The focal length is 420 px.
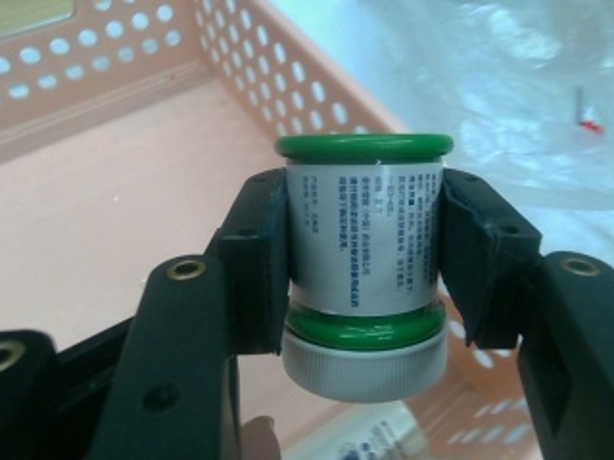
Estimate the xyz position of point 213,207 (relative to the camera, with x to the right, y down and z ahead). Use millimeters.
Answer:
(-49, -12, 225)

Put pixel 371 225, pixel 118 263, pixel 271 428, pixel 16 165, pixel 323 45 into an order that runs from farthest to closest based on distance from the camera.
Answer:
1. pixel 323 45
2. pixel 16 165
3. pixel 118 263
4. pixel 271 428
5. pixel 371 225

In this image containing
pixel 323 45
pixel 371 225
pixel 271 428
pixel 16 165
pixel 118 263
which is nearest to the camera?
pixel 371 225

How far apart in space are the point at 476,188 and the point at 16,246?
222 mm

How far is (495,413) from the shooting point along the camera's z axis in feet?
0.464

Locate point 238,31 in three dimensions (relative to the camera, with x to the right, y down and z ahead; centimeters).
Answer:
(-3.4, -10.0, 21.1)

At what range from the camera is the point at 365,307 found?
82 millimetres

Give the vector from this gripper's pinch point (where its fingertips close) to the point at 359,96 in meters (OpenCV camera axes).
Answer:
(0.006, -0.045, 0.046)

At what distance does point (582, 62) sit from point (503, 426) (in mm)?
283

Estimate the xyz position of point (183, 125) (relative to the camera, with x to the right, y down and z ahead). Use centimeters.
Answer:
(-7.3, -6.2, 25.3)

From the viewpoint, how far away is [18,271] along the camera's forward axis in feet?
0.683

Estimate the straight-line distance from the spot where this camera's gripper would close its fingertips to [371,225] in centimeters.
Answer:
3.1

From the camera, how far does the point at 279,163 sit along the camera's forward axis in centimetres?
23.8

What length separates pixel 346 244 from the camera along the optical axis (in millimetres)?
78

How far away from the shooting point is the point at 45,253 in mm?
212

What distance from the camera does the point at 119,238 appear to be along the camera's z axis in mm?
216

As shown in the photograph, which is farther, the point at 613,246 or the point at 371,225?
the point at 613,246

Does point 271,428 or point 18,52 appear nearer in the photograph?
point 271,428

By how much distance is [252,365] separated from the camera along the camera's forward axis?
183 mm

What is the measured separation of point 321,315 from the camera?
8.6cm

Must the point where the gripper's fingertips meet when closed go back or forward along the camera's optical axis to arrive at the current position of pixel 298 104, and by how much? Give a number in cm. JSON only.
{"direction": "forward", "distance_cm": 8.8}

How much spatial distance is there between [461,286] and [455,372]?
0.119 meters

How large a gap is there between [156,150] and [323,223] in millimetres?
192

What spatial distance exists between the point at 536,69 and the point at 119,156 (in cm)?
27.9

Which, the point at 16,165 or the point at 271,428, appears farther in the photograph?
the point at 16,165

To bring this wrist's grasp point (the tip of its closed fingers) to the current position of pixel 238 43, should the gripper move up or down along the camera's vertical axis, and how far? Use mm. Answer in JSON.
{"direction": "up", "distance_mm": 92}

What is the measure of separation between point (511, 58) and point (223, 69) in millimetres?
201
